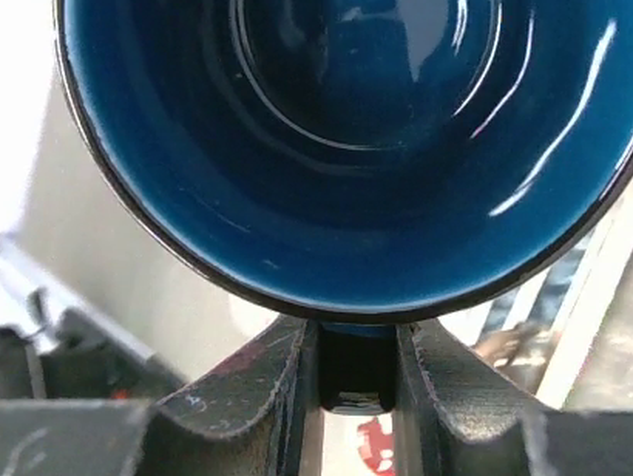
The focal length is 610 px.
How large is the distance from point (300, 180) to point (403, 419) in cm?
6.3

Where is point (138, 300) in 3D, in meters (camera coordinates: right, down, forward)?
(-0.168, 0.059, 0.597)

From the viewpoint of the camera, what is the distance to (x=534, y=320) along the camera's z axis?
0.335 m

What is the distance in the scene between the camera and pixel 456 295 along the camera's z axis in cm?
10.8

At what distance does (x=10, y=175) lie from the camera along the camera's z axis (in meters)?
0.785

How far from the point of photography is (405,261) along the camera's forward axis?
4.69 inches

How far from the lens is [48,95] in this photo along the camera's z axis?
731 mm

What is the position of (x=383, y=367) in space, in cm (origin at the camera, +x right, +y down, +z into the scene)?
(1.4, 2.6, 12.3)

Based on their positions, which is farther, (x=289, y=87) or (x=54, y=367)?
(x=54, y=367)

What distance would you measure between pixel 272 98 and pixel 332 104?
15 millimetres

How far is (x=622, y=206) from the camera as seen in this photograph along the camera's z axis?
0.989 ft

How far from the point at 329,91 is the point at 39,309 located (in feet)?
2.169

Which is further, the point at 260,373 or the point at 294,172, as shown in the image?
the point at 294,172

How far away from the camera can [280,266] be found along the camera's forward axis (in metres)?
0.116

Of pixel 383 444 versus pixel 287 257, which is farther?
pixel 383 444

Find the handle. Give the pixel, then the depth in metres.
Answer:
(352, 379), 0.125 metres

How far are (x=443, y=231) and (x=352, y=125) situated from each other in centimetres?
4.2

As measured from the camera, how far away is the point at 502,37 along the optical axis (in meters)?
0.132
